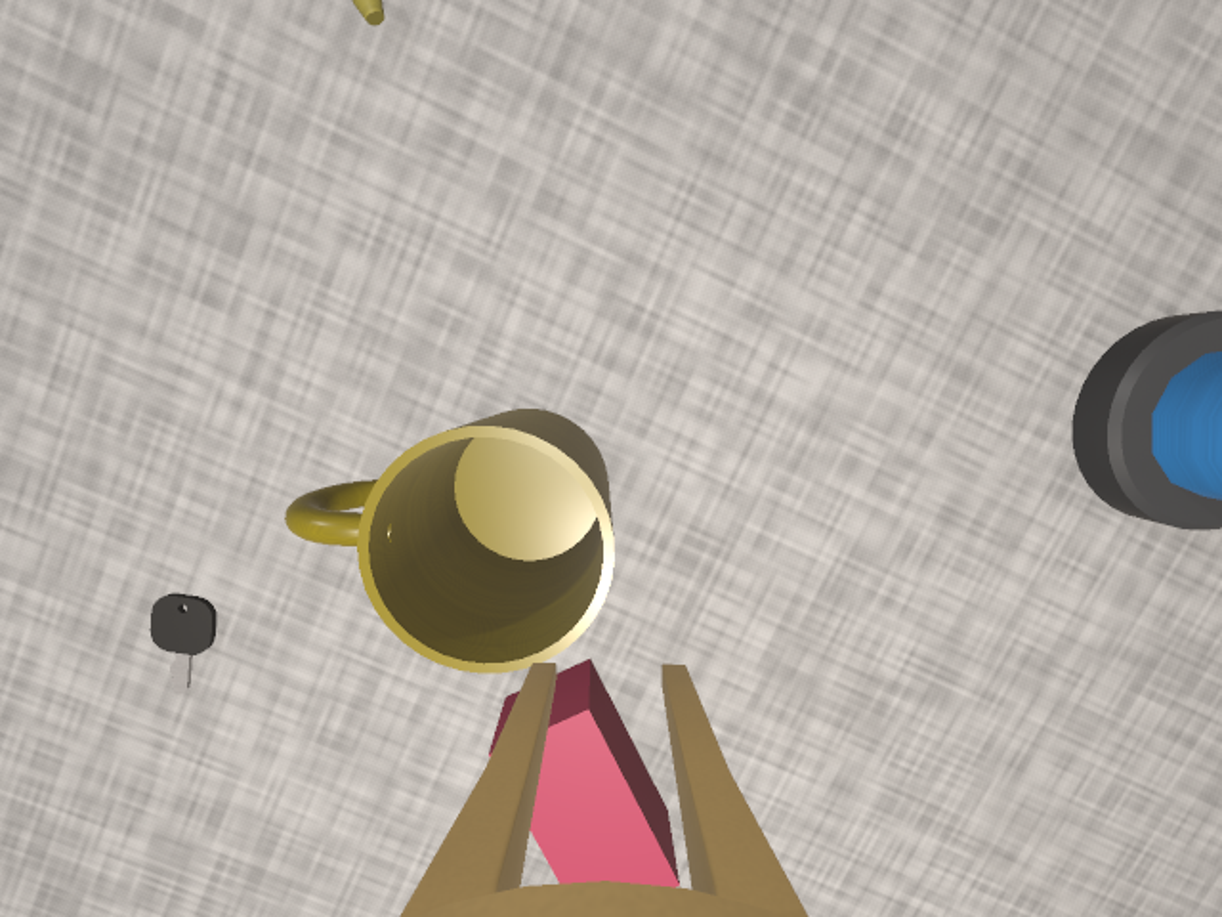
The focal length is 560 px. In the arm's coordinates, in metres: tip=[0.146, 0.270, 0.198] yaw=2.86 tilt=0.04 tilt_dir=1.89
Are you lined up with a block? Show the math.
Block: at (596, 791)
Going straight down, the gripper lands at: (604, 536)
Error right in the image ≈ -0.003 m
Error up in the image ≈ -0.091 m
Image right, in the arm's axes = (cos(yaw), sin(yaw)) = (cos(2.86), sin(2.86)) = (-0.961, 0.278)
Image up, in the arm's axes = (-sin(yaw), cos(yaw)) = (-0.278, -0.961)
Move = error right × image right + error up × image up = -0.003 × (-0.961, 0.278) + (-0.091) × (-0.278, -0.961) = (0.028, 0.087) m
Target = tip + move = (0.146, 0.270) + (0.028, 0.087) = (0.174, 0.357) m
Length of the move = √(0.028² + 0.087²) = 0.091 m
Lined up (within 0.02 m)? 0.091 ≥ 0.02, so no
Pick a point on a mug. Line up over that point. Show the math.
Mug: at (480, 539)
Going straight down, the gripper lands at: (604, 536)
Error right in the image ≈ -0.054 m
Error up in the image ≈ -0.001 m
Image right, in the arm's axes = (cos(yaw), sin(yaw)) = (cos(2.86), sin(2.86)) = (-0.961, 0.278)
Image up, in the arm's axes = (-sin(yaw), cos(yaw)) = (-0.278, -0.961)
Move = error right × image right + error up × image up = -0.054 × (-0.961, 0.278) + (-0.001) × (-0.278, -0.961) = (0.052, -0.014) m
Target = tip + move = (0.146, 0.270) + (0.052, -0.014) = (0.198, 0.256) m
Length of the move = √(0.052² + (-0.014)²) = 0.054 m
Lined up already (within 0.02 m)? 0.054 ≥ 0.02, so no
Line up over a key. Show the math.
Key: at (182, 633)
Going straight down, the gripper lands at: (604, 536)
Error right in the image ≈ -0.185 m
Error up in the image ≈ -0.044 m
Image right, in the arm's axes = (cos(yaw), sin(yaw)) = (cos(2.86), sin(2.86)) = (-0.961, 0.278)
Image up, in the arm's axes = (-sin(yaw), cos(yaw)) = (-0.278, -0.961)
Move = error right × image right + error up × image up = -0.185 × (-0.961, 0.278) + (-0.044) × (-0.278, -0.961) = (0.190, -0.009) m
Target = tip + move = (0.146, 0.270) + (0.190, -0.009) = (0.336, 0.261) m
Length of the move = √(0.190² + (-0.009)²) = 0.190 m
Lined up already (within 0.02 m)? 0.190 ≥ 0.02, so no
